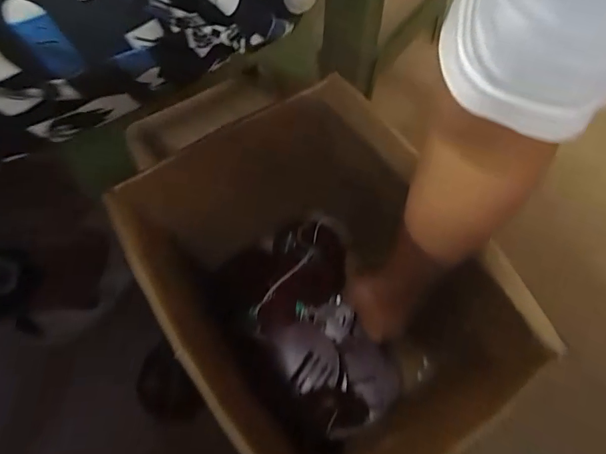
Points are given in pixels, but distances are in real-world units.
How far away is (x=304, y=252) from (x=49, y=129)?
489mm

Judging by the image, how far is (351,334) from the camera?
74.0 centimetres

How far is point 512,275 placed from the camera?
0.412m

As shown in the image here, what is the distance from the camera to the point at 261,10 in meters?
0.288

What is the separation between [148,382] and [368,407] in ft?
1.111

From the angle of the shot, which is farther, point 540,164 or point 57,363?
point 57,363

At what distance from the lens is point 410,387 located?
0.716 m

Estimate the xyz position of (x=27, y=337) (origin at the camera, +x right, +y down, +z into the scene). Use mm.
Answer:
(-438, 176, 725)

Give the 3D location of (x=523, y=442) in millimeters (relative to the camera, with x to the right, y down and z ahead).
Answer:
(409, 398, 806)

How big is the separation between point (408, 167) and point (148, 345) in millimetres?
610

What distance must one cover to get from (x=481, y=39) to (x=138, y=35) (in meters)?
0.199

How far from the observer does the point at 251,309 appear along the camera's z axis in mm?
714

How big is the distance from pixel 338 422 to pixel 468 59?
58.2cm

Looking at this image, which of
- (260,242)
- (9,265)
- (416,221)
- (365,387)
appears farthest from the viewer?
(260,242)

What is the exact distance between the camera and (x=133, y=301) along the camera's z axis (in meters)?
0.852

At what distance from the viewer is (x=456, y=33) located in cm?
19.0

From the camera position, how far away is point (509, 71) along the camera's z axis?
0.166 m

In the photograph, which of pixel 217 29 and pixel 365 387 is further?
pixel 365 387

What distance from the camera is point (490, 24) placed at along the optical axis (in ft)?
0.541

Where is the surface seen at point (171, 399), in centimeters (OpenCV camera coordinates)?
(-19.5, 25.8, 67.3)

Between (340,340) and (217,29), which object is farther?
(340,340)

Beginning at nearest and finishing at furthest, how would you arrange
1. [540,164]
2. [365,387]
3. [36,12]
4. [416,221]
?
1. [36,12]
2. [540,164]
3. [416,221]
4. [365,387]

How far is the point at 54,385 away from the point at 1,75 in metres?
0.641
